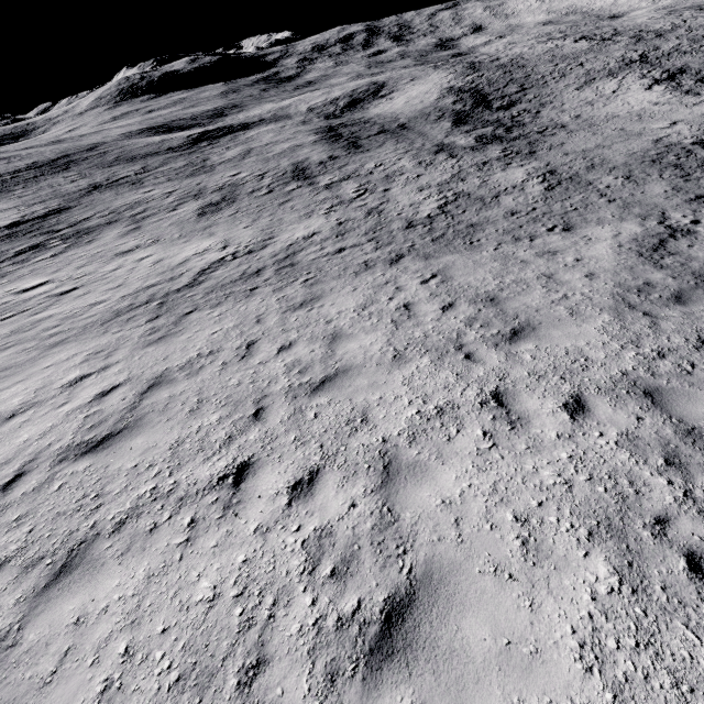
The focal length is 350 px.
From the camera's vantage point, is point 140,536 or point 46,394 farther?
point 46,394

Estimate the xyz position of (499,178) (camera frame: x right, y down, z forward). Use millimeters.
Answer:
(8538, -9998, 20312)

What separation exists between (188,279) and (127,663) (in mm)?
13224

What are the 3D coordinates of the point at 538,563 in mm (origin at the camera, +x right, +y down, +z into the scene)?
(1815, 2061, 3426)

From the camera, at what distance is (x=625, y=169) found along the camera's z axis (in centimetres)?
1891

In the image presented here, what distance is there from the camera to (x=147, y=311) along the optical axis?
12.0 m

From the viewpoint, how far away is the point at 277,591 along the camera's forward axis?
362cm

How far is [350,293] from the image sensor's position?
10.6 meters

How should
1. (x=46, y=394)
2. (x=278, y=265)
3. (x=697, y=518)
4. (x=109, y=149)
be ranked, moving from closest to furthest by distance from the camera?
(x=697, y=518), (x=46, y=394), (x=278, y=265), (x=109, y=149)

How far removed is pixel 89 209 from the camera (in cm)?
2938

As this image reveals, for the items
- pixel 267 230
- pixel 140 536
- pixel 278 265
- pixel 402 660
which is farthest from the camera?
pixel 267 230

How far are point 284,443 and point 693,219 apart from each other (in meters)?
16.6

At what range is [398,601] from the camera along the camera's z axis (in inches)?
132

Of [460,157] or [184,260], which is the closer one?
[184,260]

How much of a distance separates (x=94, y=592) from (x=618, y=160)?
92.8 ft

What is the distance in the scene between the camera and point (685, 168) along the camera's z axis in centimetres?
1811

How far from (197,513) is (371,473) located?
7.72ft

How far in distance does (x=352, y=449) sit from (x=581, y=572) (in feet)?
9.59

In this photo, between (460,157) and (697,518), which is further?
(460,157)

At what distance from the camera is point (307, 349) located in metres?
8.07

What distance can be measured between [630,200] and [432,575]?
1854cm

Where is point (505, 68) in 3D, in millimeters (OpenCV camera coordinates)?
(21729, -40109, 49844)

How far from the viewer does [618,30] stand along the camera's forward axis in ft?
189
